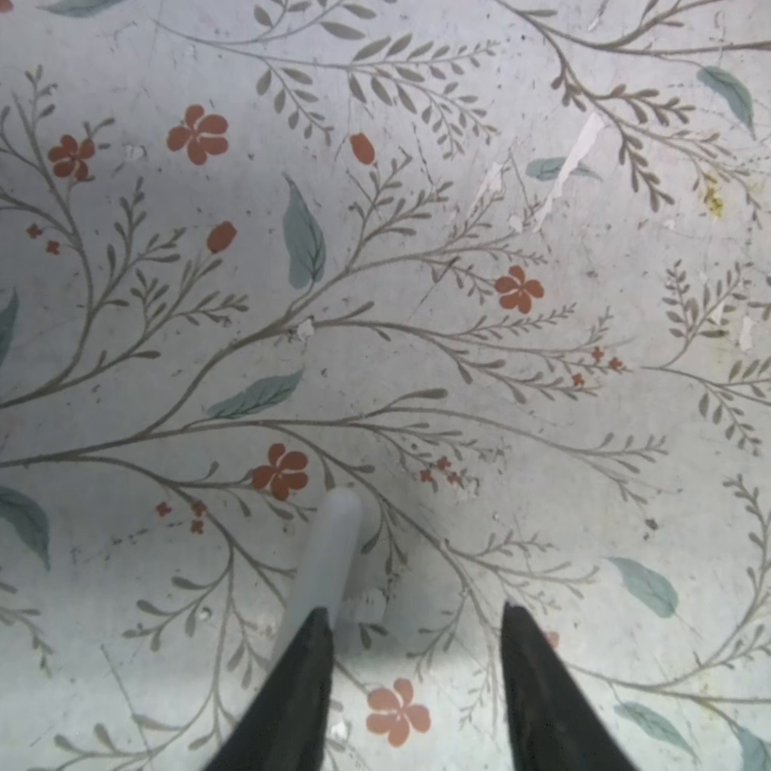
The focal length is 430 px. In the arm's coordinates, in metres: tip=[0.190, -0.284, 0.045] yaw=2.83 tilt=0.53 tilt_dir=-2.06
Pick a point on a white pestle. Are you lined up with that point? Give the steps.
White pestle: pixel (339, 523)
Spot straight below the gripper: (398, 576)
Gap right in the image ≈ -0.018 m
Gap up in the image ≈ 0.015 m
Image right, in the arm's axes = (cos(yaw), sin(yaw)) = (cos(2.83), sin(2.83)) = (-0.952, 0.307)
Image up, in the arm's axes = (-sin(yaw), cos(yaw)) = (-0.307, -0.952)
Move = gap right × image right + gap up × image up = -0.018 × (-0.952, 0.307) + 0.015 × (-0.307, -0.952) = (0.013, -0.020) m
Goal = tip + move = (0.190, -0.284) + (0.013, -0.020) = (0.203, -0.304) m
Distance to move = √(0.013² + (-0.020)²) = 0.024 m
Lined up (within 0.02 m)? 0.024 ≥ 0.02, so no
